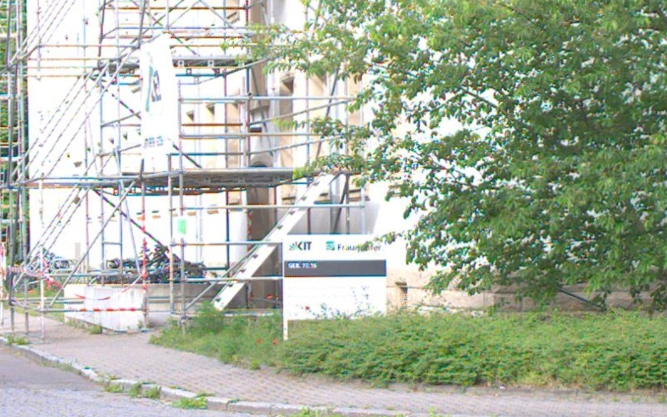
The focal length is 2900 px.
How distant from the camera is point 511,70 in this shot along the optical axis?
2948 cm

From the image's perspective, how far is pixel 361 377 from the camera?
2984cm

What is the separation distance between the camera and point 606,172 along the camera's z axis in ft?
93.0

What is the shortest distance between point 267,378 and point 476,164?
3.24 metres

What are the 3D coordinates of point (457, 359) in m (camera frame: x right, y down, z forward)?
(1.19, 1.45, 28.00)

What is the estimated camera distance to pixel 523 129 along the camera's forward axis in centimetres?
3496

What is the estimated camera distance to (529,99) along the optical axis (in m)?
29.7

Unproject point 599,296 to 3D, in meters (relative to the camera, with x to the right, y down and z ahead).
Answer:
(3.19, 1.05, 35.05)

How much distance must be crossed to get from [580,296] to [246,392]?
657 cm

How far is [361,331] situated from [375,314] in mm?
4250

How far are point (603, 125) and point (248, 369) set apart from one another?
5823mm

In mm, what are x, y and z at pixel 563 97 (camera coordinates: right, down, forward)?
(2292, -1101, 29154)

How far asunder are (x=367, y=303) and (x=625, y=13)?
671 centimetres

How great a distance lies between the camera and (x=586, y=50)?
2909 centimetres

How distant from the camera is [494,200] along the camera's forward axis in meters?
30.7

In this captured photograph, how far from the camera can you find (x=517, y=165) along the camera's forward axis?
3499 centimetres

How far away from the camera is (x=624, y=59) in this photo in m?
29.0
